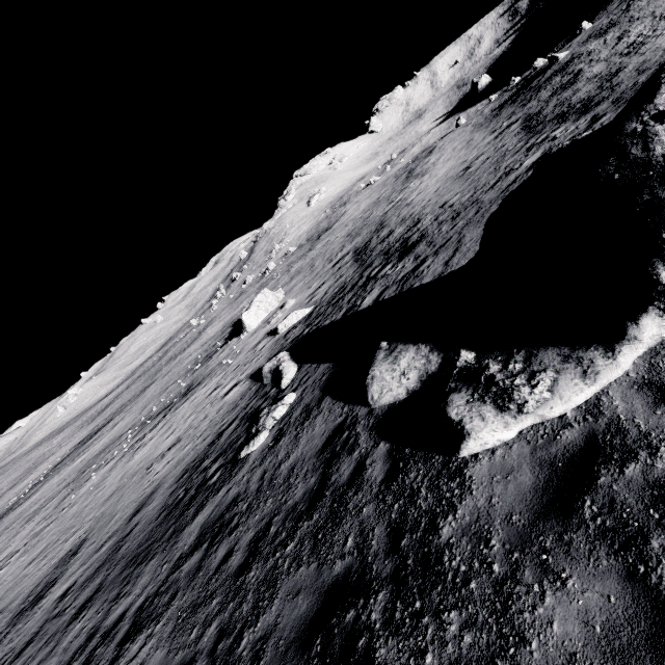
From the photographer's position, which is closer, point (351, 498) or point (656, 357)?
point (656, 357)

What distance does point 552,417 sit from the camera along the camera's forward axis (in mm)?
4941

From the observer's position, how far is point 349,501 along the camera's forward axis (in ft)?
21.7

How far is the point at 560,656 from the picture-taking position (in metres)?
3.04

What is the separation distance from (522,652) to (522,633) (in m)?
0.15

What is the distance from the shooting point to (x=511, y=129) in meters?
29.2

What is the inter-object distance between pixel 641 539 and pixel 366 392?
6.21 m

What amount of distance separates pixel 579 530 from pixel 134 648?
9760mm

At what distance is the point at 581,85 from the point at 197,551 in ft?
122

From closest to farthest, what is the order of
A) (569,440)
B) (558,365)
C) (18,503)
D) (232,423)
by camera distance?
(569,440) → (558,365) → (232,423) → (18,503)

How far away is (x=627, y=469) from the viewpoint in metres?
3.80

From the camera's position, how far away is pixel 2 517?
34.4 metres

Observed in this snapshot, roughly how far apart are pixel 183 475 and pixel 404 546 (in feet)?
42.2

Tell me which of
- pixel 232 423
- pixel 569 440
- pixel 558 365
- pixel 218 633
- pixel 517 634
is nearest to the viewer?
pixel 517 634

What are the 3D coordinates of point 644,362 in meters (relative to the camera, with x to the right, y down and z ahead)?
(4.35, 0.41, 4.63)

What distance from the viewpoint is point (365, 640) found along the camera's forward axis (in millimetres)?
4352

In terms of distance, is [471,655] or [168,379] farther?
[168,379]

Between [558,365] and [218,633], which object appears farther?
[218,633]

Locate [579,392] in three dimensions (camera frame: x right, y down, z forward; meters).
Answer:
(3.62, 0.88, 4.88)

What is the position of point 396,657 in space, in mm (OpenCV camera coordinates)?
(760, 3860, 3953)

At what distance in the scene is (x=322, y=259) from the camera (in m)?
41.0

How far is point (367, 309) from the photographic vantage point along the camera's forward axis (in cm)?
1573

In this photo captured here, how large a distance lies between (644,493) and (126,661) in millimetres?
10599
